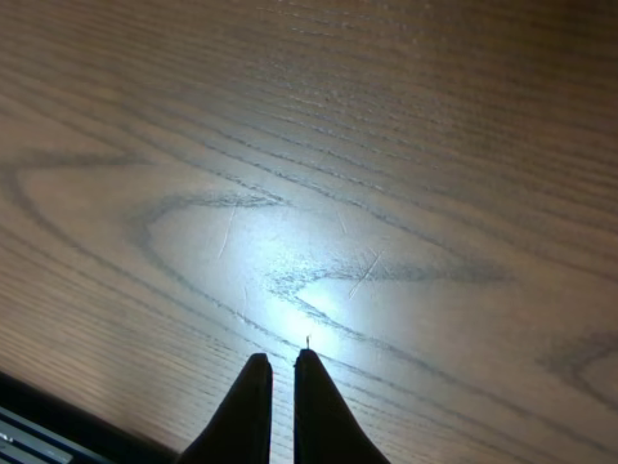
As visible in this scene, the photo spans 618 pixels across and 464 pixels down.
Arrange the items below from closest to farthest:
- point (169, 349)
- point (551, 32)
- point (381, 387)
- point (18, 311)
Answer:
point (551, 32)
point (381, 387)
point (169, 349)
point (18, 311)

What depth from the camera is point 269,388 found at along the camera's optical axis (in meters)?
0.08

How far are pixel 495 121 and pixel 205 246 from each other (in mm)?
156

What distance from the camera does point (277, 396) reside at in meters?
0.25

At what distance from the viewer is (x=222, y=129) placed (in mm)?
209

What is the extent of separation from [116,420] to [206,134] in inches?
8.62

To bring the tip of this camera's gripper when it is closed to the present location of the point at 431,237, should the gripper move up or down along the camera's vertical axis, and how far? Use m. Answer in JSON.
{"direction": "up", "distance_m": 0.032}

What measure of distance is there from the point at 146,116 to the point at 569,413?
0.862 feet

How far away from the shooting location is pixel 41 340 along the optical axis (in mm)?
284

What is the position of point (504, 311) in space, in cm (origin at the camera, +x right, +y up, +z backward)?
(9.3, -3.8, -20.6)

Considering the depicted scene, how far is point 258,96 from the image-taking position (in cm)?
20.1

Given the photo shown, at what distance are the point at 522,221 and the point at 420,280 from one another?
5.3 cm

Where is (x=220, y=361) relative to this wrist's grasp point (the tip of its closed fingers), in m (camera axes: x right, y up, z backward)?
(-0.048, -0.045, -0.158)

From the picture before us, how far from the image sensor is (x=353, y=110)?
0.634ft

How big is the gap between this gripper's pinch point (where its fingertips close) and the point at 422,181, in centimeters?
13.0

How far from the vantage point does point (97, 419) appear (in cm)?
29.5

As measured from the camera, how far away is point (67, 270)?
260mm

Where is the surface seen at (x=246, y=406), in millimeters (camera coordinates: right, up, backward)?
(-10, -28, -67)

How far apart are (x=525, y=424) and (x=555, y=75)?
16.9 centimetres

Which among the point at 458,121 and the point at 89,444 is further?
the point at 89,444

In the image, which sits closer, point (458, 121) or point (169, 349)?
point (458, 121)

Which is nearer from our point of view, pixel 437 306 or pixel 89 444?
pixel 437 306

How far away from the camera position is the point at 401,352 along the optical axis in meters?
0.22

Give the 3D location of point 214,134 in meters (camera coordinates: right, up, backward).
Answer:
(-0.049, 0.050, -0.211)

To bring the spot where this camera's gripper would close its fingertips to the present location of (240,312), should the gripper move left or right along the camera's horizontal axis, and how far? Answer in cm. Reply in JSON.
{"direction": "left", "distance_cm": 3.4}

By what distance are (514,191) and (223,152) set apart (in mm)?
138

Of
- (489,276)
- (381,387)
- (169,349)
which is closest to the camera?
(489,276)
